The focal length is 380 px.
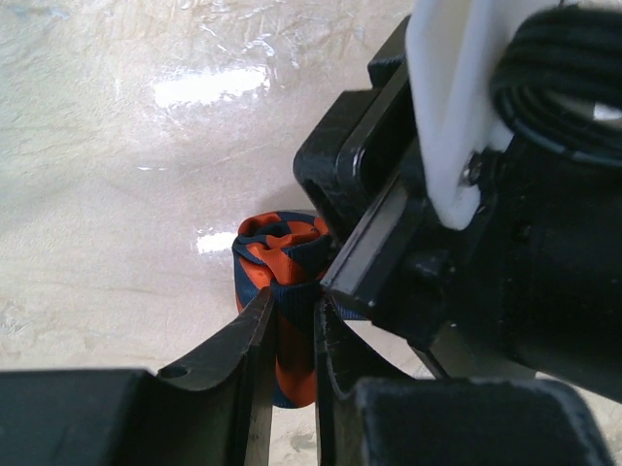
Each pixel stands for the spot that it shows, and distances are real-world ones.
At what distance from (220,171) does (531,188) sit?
5.82 inches

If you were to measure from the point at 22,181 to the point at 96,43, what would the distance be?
0.082 m

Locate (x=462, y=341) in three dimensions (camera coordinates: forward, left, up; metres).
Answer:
(0.065, -0.025, -0.018)

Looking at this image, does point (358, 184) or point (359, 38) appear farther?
point (359, 38)

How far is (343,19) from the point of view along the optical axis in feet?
0.530

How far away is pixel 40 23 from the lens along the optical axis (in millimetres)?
169

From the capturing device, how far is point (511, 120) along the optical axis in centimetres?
6.1

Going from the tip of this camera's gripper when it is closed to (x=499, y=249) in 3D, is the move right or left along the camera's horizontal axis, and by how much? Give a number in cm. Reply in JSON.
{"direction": "right", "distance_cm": 4.0}

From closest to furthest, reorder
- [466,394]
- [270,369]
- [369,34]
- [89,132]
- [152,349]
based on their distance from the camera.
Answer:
[466,394] < [270,369] < [369,34] < [89,132] < [152,349]

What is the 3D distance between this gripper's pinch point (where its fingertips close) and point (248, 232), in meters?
0.039

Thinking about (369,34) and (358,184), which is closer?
(358,184)

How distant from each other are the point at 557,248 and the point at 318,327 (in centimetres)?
6.2

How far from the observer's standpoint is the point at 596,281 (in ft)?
0.197

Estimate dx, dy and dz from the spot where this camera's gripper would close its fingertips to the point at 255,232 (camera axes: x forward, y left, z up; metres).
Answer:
(0.023, 0.020, 0.026)

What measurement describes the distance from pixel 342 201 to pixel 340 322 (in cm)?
4.9

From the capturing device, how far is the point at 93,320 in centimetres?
21.7

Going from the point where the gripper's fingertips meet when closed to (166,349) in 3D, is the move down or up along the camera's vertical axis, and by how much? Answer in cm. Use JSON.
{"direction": "down", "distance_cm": 4.2}

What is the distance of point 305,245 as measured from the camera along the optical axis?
13.2cm

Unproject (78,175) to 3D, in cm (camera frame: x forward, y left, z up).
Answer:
(19.0, 12.1, 3.1)

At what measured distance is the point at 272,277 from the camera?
0.137m

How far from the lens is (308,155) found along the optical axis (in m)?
0.069

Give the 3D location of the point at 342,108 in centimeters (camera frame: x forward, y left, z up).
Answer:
(7.3, -0.5, 2.5)

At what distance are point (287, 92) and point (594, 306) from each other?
148mm

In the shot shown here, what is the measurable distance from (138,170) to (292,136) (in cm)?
7.9

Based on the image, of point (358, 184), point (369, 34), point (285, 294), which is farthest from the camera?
point (369, 34)

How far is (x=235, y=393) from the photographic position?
2.38 inches

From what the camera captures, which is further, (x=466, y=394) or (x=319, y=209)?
(x=319, y=209)
